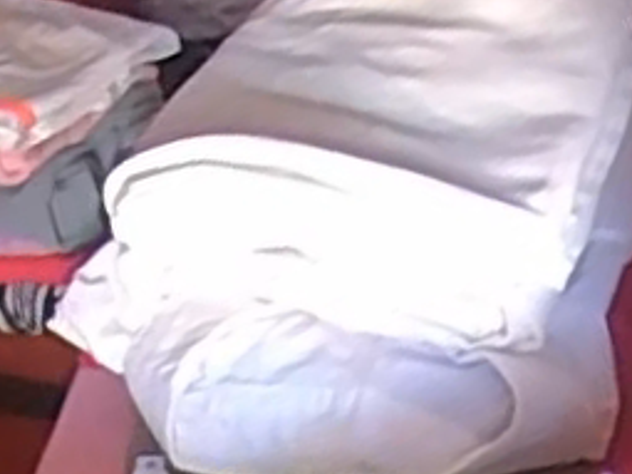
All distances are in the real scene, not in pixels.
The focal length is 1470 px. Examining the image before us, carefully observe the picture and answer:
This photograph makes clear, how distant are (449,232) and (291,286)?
76mm

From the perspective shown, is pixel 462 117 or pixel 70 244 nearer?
pixel 462 117

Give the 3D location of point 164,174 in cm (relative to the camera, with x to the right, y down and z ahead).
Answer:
(-6.0, -2.5, 58.7)

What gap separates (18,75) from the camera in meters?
0.719

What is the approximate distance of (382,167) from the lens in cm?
56.7

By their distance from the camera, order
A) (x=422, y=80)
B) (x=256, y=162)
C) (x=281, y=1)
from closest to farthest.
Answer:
(x=256, y=162) < (x=422, y=80) < (x=281, y=1)

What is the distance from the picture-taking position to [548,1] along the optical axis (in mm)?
684

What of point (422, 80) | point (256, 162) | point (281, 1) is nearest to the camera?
point (256, 162)

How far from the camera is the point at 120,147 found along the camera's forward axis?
0.771m

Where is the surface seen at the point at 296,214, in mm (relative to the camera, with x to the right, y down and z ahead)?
(-8, -9, 591)

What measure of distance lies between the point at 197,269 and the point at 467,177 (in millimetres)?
119

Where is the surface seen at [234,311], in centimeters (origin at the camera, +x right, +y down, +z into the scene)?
(-3.4, 3.1, 61.0)

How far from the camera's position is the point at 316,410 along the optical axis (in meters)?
0.588

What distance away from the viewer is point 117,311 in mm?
629

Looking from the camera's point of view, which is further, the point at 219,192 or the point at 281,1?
the point at 281,1

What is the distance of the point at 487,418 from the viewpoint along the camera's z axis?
58.2 cm

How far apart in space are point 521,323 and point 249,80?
17.7 cm

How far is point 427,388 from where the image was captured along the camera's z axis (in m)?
0.587

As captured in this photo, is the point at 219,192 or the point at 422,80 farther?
the point at 422,80

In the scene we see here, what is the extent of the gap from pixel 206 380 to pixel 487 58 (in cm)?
19.6

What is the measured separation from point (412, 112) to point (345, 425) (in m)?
0.142

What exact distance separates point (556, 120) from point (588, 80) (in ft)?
0.123

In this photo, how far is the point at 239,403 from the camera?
600 mm
